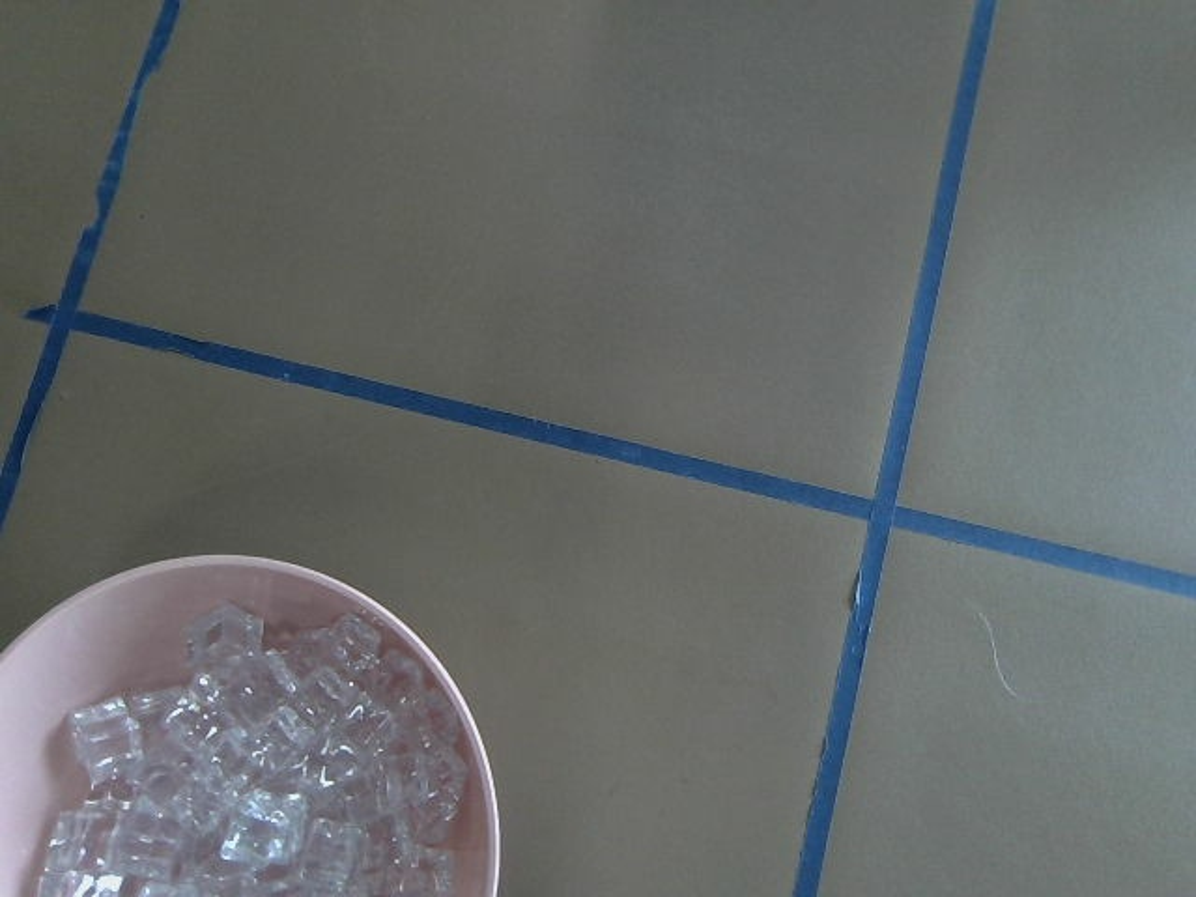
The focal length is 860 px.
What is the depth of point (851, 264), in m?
0.418
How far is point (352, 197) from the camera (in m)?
0.424
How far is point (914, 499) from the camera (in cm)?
40.3
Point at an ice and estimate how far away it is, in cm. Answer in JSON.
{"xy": [105, 733], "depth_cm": 34.8}
